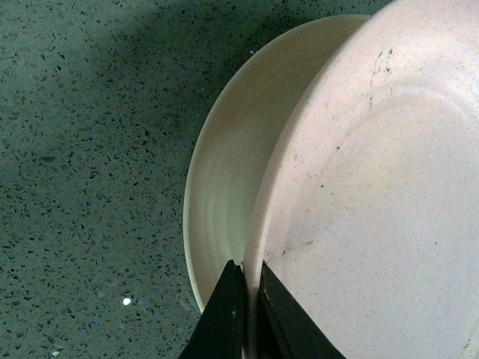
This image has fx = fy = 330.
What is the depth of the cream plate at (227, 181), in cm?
16.3
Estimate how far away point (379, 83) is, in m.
0.126
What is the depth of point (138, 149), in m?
0.178
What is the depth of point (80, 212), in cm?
17.0
